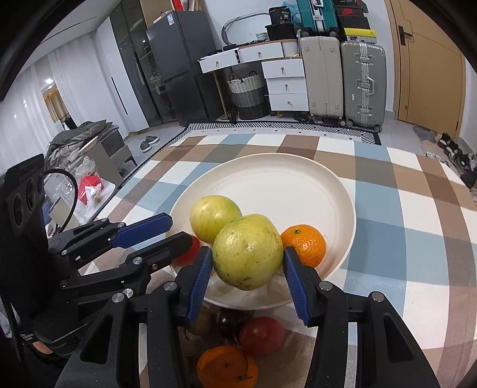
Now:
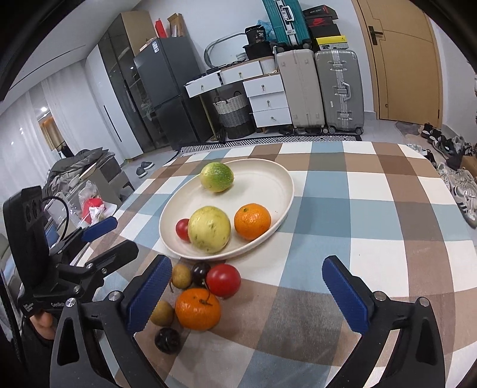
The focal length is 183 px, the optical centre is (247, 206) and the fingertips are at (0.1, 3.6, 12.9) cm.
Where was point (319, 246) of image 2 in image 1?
[374, 288]
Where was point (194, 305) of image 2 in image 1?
[228, 380]
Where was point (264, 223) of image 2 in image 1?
[319, 254]
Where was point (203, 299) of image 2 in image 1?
[240, 374]
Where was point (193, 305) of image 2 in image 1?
[225, 380]
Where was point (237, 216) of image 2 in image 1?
[284, 237]
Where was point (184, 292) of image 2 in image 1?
[210, 352]
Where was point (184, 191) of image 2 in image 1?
[200, 186]
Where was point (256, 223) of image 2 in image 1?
[311, 252]
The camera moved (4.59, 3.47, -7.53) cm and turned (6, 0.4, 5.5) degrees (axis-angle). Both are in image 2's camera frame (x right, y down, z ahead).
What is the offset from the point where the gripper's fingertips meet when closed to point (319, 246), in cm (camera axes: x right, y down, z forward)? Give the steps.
In image 1: (374, 288)
Lens distortion: too large to triangulate
Depth by eye ~ 19.7 cm
Right of the camera ~ 8.3 cm
Down from the camera ~ 4.6 cm
From the fingertips = (right, down, depth) - fingertips = (8.3, 4.6, 19.7) - (0.1, 3.6, 12.9) = (8.2, 1.0, 6.8) cm
Between the fingers? no
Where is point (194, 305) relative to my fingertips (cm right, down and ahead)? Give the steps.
In image 1: (228, 380)
Lens distortion: too large to triangulate
Depth by eye ~ 14.4 cm
Right of the camera ~ -4.8 cm
Down from the camera ~ 9.0 cm
From the fingertips = (right, down, depth) - fingertips = (-4.8, 9.0, 14.4) - (0.1, 3.6, 12.9) = (-4.9, 5.4, 1.5) cm
Between the fingers? no
